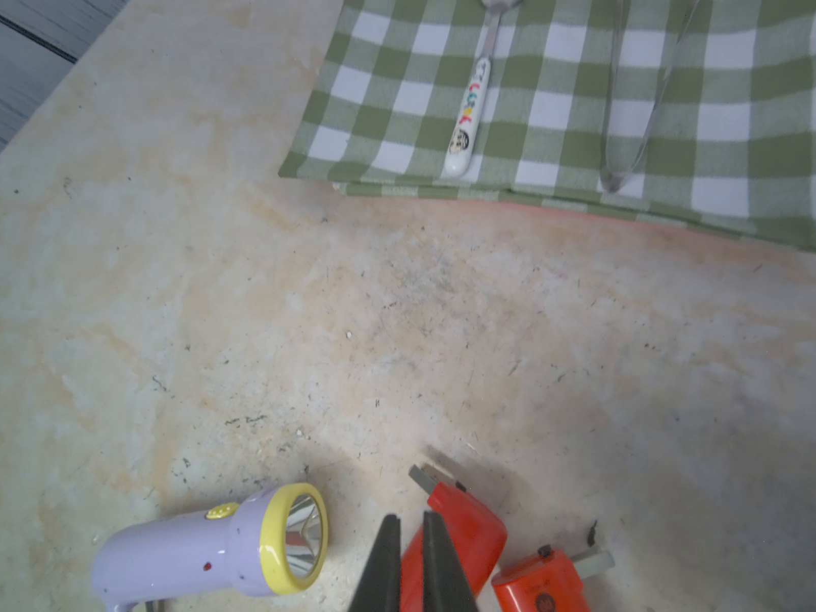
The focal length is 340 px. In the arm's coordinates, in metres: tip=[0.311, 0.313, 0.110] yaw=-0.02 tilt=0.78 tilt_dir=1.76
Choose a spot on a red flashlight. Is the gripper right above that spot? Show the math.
Red flashlight: at (465, 535)
Where the gripper would land: (446, 487)
Offset right in the image ≈ 0.008 m
Offset up in the image ≈ -0.017 m
Image right, in the arm's axes = (cos(yaw), sin(yaw)) = (cos(-0.02), sin(-0.02)) = (1.000, -0.020)
Image up, in the arm's axes = (-sin(yaw), cos(yaw)) = (0.020, 1.000)
Move = offset right × image right + offset up × image up = 0.008 × (1.000, -0.020) + (-0.017) × (0.020, 1.000) = (0.008, -0.017) m
Target = tip + move = (0.311, 0.313) + (0.008, -0.017) = (0.319, 0.296) m
Distance to move = √(0.008² + (-0.017)²) = 0.019 m
Lined up (within 0.02 m)? 0.019 < 0.02, so yes
